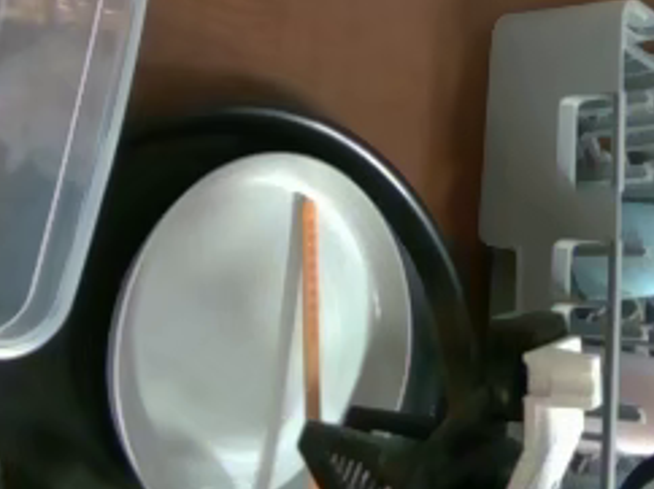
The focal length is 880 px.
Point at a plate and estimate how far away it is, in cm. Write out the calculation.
Position in the image: (206, 314)
Edge pixels: (147, 487), (367, 197)
Span in the image = √((367 − 147)² + (487 − 197)²) = 364 px
Actual span ≈ 18.3 cm
Depth = focal length × actual span ÷ span in the image = 880 × 18.3 ÷ 364 = 44.2 cm
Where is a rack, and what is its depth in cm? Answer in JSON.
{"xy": [617, 90], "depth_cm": 57.0}
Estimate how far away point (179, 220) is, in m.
0.41
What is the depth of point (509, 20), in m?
0.64
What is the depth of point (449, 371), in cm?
54.5
